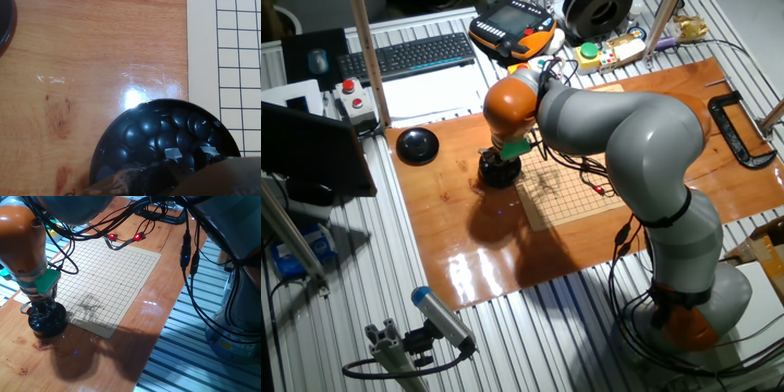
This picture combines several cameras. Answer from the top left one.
how about the glossy black stones at pixel (x=149, y=130), is it farther than 31 centimeters from the camera nope
How much more distant from the viewpoint is the spot at pixel (x=34, y=121) than the spot at pixel (x=180, y=130)? 3.4 centimeters
I'm trying to figure out if the spot at pixel (x=90, y=132) or the spot at pixel (x=219, y=126) is closer to the camera. Which? the spot at pixel (x=219, y=126)
